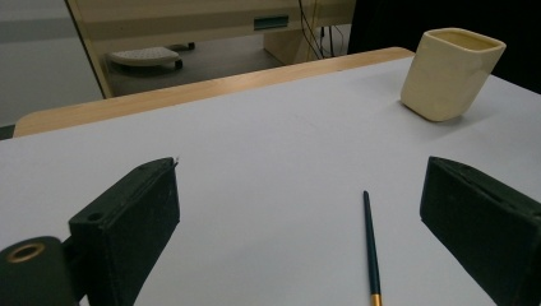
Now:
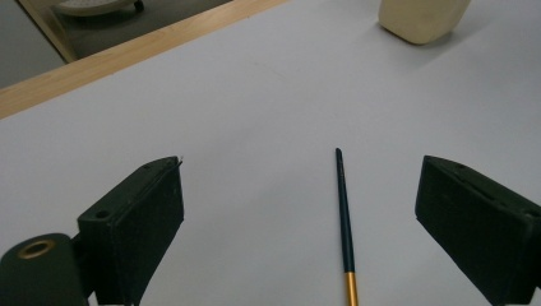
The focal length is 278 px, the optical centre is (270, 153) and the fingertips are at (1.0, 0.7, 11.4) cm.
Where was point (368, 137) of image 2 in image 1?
[392, 186]
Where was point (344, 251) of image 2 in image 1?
[370, 275]
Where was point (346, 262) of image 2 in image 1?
[373, 285]
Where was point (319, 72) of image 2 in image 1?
[348, 130]
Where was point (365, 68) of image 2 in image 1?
[388, 133]
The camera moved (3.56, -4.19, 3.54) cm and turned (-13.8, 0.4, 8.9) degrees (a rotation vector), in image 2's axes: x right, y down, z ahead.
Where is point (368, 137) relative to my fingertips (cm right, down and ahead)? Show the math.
In image 1: (392, 186)
Lens distortion: small
Without the rotation = (392, 186) rotated by (13.8, -0.4, -8.9) degrees = (389, 100)
Shift in y = 100 - 137 = -37 px
Pixels from centre = 100 - 153 = -53 px
Depth = (focal length × move down - pixels from centre × move ahead) / shift = (278 × (-4.19) - (-53) × 3.54) / (-37) = (-1164.82 - (-187.62)) / (-37) = -977.2 / (-37) = 26.4 cm
Right of the camera = (x - centre x) × depth / focal length = (368 - 270) × 26.4 / 278 = 9.3 cm
Down from the camera = (y - centre y) × depth / focal length = (137 - 153) × 26.4 / 278 = -1.5 cm
From the fingertips = (right, down, depth) - fingertips = (9.3, -1.5, 26.4) - (1.0, 0.7, 11.4) = (8.3, -2.2, 15.0) cm
Between the fingers? no
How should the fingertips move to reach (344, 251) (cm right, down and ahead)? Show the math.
In image 1: (370, 275)
Lens distortion: small
Without the rotation = (370, 275) rotated by (13.8, -0.4, -8.9) degrees = (373, 186)
Shift in y = 186 - 251 = -65 px
Pixels from centre = 186 - 153 = 33 px
Depth = (focal length × move down - pixels from centre × move ahead) / shift = (278 × (-4.19) - 33 × 3.54) / (-65) = (-1164.82 - 116.82) / (-65) = -1281.64 / (-65) = 19.7 cm
Right of the camera = (x - centre x) × depth / focal length = (344 - 270) × 19.7 / 278 = 5.2 cm
Down from the camera = (y - centre y) × depth / focal length = (251 - 153) × 19.7 / 278 = 6.9 cm
From the fingertips = (right, down, depth) - fingertips = (5.2, 6.9, 19.7) - (1.0, 0.7, 11.4) = (4.2, 6.2, 8.3) cm
Between the fingers? no
